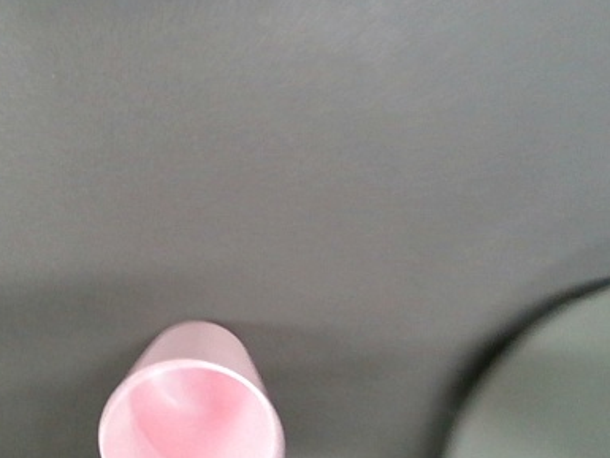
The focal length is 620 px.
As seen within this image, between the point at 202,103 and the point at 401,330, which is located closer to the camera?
the point at 202,103

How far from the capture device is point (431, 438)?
13.90 inches

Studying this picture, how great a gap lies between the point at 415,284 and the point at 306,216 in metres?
0.07

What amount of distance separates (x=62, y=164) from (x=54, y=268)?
0.05 m

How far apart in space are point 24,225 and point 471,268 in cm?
23.7

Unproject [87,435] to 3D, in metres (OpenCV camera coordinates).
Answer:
(-0.122, 0.115, 0.324)

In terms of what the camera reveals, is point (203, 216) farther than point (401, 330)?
No

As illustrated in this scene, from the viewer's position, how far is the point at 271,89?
0.31m

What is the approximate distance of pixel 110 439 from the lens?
233 mm

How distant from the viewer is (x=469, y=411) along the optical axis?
33.2cm

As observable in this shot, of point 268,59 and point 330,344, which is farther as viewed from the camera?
point 330,344

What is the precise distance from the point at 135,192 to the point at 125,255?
0.110 feet

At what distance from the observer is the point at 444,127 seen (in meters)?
0.33

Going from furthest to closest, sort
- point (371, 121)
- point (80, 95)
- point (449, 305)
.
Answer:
point (449, 305)
point (371, 121)
point (80, 95)

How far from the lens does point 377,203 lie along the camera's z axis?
327 millimetres

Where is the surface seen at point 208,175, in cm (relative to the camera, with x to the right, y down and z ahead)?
(-5.0, -2.7, 31.2)

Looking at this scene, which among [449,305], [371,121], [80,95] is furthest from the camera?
[449,305]

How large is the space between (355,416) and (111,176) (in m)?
0.19

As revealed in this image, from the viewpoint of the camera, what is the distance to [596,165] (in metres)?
0.34

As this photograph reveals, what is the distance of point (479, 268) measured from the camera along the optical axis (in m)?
0.34

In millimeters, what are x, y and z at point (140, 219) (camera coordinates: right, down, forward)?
(-85, -5, 311)

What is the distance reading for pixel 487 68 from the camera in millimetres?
325

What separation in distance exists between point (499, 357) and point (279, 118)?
180mm
